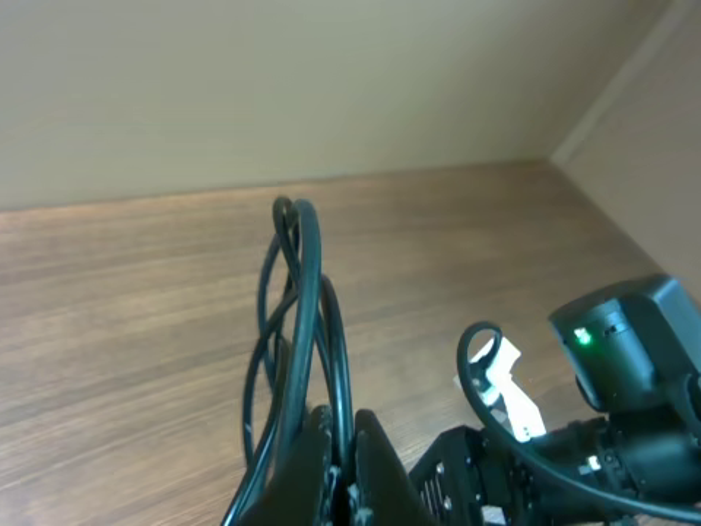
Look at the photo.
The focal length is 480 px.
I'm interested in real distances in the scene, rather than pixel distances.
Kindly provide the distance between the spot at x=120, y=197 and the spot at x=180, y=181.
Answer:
roughly 2.7 inches
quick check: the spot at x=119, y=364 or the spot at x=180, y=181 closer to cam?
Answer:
the spot at x=119, y=364
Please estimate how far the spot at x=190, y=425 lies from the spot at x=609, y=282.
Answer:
roughly 25.1 inches
